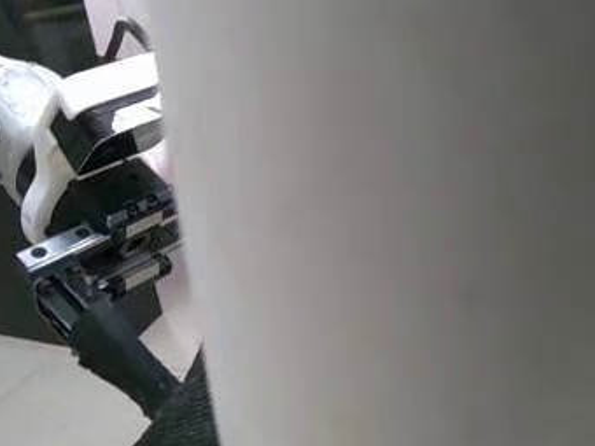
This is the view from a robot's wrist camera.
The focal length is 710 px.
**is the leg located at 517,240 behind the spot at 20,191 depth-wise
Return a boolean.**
false

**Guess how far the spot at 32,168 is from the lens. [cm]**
approx. 31.2 centimeters

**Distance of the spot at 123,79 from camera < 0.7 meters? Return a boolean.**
true

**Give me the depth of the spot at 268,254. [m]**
approx. 0.056 meters

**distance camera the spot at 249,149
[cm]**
approx. 5.4 centimeters

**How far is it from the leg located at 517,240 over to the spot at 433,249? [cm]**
approx. 0.6 centimeters

